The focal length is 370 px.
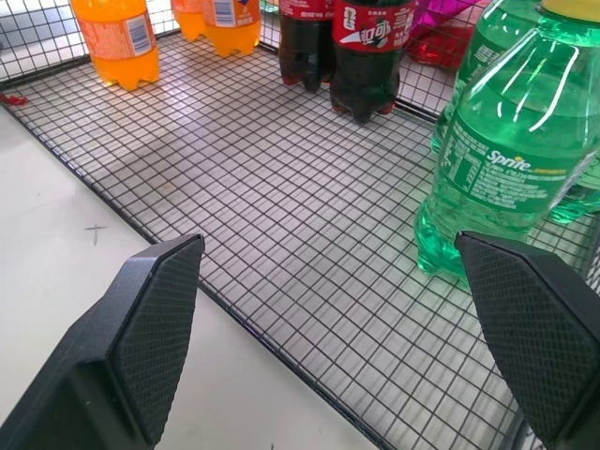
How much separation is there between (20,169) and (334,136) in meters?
0.250

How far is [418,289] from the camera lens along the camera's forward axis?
225 mm

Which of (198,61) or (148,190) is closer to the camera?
(148,190)

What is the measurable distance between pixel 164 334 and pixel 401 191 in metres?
0.239

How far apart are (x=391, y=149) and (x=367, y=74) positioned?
0.064m

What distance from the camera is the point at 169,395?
7.5 centimetres

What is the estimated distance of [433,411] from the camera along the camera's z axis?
0.579ft

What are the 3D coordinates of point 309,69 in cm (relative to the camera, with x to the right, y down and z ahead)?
(1.3, -14.2, 34.6)

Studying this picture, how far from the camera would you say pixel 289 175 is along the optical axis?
0.288 metres

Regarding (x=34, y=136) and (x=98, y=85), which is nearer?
(x=34, y=136)

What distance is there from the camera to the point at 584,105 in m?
0.142

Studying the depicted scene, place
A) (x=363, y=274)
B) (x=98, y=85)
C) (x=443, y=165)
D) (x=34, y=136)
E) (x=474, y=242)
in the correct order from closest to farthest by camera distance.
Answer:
(x=474, y=242)
(x=443, y=165)
(x=363, y=274)
(x=34, y=136)
(x=98, y=85)

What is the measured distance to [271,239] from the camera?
246mm

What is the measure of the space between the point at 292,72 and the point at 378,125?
0.096m

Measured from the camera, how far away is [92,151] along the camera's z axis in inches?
11.79

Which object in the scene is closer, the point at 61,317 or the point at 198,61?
the point at 61,317

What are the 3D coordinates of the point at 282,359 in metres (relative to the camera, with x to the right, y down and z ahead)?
(-0.007, 0.071, 0.190)

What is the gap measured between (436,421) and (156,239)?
7.40 inches

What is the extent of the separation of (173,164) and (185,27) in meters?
0.231

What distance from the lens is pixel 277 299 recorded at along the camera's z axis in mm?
215

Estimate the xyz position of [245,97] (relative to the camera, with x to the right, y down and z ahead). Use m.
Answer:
(-0.049, -0.121, 0.362)

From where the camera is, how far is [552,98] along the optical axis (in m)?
0.142

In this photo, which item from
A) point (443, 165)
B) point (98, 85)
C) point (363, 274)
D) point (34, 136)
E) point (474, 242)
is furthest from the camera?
point (98, 85)
